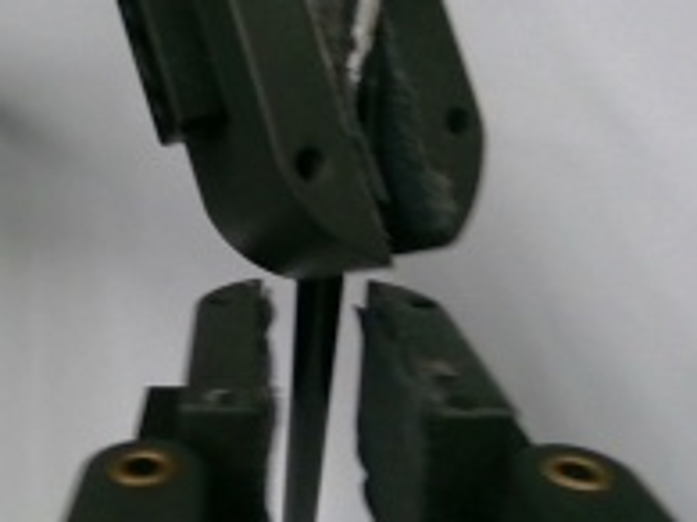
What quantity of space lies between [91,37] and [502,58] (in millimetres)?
171

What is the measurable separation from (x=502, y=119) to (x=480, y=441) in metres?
0.225

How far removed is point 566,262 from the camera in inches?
9.68

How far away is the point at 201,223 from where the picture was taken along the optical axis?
0.257 metres

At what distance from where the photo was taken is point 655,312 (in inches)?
9.22

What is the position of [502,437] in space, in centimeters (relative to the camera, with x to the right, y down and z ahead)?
(1.5, 1.7, 7.8)

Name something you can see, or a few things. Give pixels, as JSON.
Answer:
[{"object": "thin dark strip", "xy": [309, 448]}]

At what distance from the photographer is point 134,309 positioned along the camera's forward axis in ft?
0.769

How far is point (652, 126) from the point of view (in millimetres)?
285

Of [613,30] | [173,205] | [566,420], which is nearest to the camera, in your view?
[566,420]

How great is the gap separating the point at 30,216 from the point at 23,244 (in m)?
0.014

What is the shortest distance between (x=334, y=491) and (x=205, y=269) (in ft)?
0.276

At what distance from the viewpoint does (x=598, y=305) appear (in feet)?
0.772

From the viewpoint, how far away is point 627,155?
27.6 centimetres

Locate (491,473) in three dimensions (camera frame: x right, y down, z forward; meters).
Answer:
(0.014, 0.021, 0.079)

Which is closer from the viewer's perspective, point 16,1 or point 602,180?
point 602,180

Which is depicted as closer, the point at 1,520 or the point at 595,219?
the point at 1,520

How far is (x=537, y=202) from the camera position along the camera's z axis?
0.859 feet
